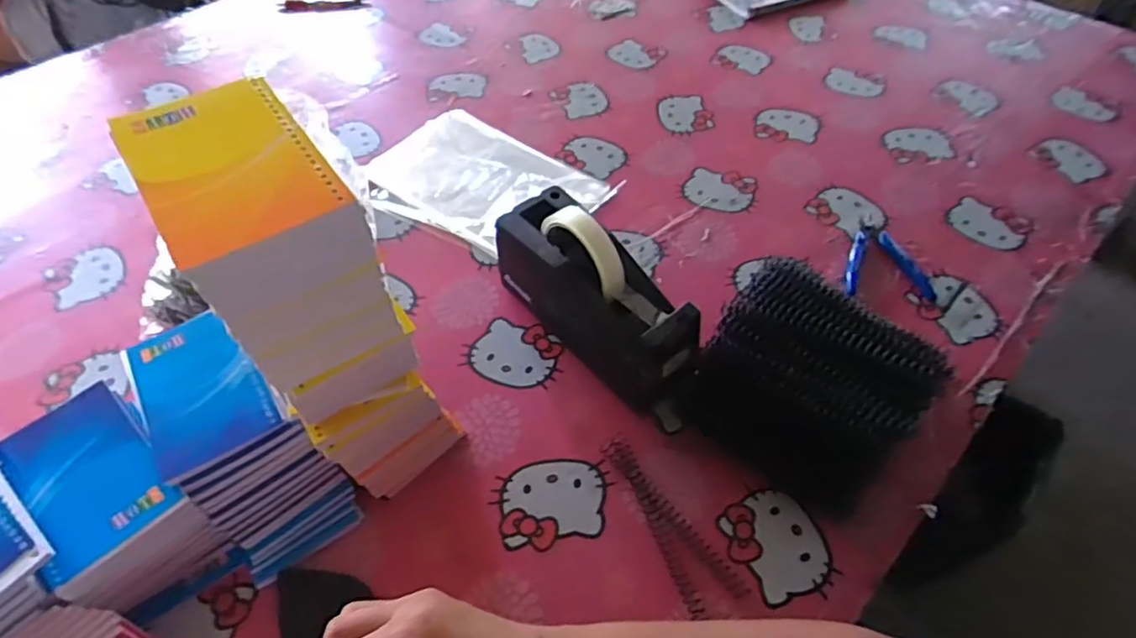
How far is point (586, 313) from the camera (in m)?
0.504
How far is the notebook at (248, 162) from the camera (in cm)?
30.2
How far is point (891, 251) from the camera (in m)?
0.642
